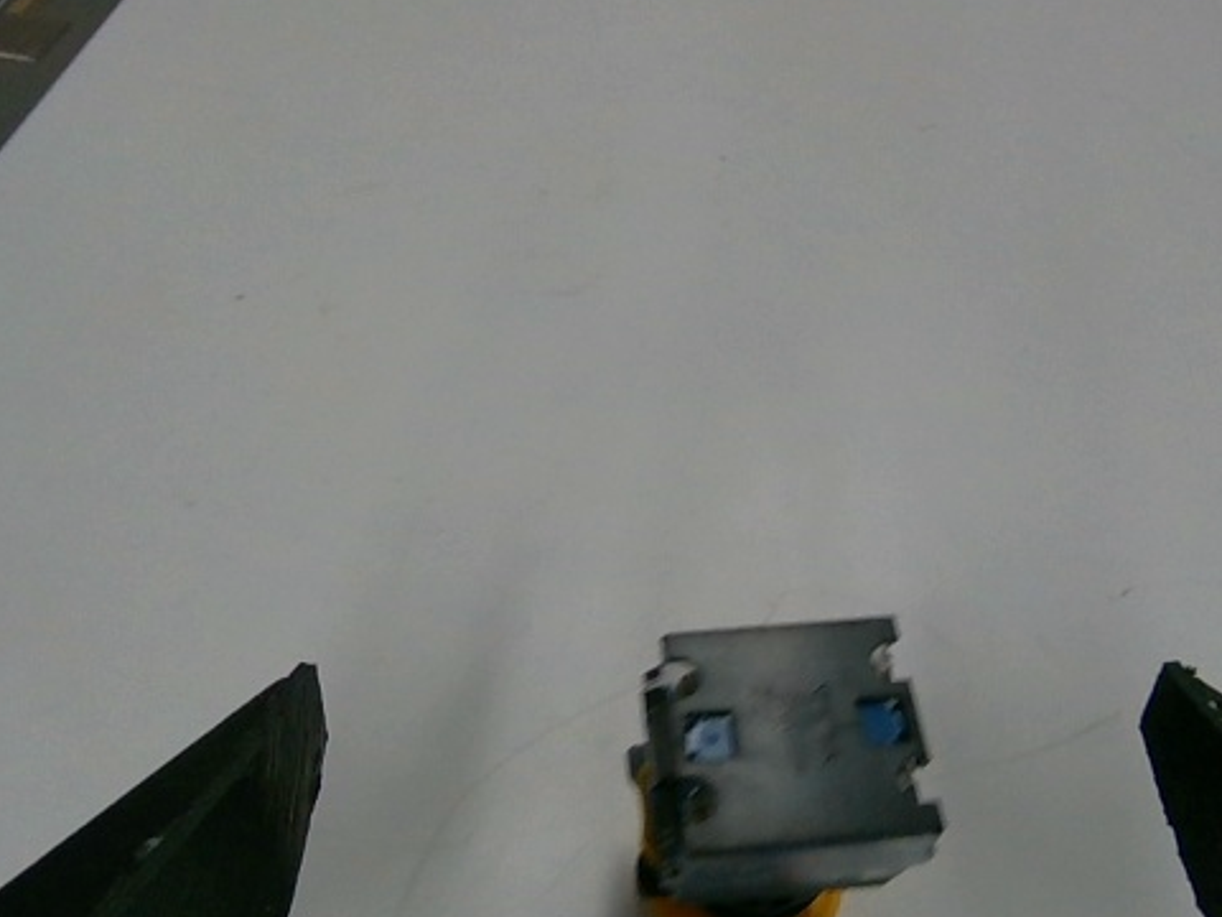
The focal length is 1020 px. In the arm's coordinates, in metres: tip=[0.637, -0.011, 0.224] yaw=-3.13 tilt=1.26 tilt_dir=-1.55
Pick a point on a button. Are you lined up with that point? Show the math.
Button: at (790, 780)
Going straight down, the gripper lands at: (724, 770)
Offset right in the image ≈ 0.008 m
Offset up in the image ≈ -0.001 m
Image right, in the arm's axes = (cos(yaw), sin(yaw)) = (cos(-3.13), sin(-3.13)) = (-1.000, -0.012)
Image up, in the arm's axes = (-sin(yaw), cos(yaw)) = (0.012, -1.000)
Move = offset right × image right + offset up × image up = 0.008 × (-1.000, -0.012) + (-0.001) × (0.012, -1.000) = (-0.008, 0.001) m
Target = tip + move = (0.637, -0.011) + (-0.008, 0.001) = (0.629, -0.010) m
Distance to move = √((-0.008)² + 0.001²) = 0.008 m
Lined up (within 0.02 m)? 0.008 < 0.02, so yes
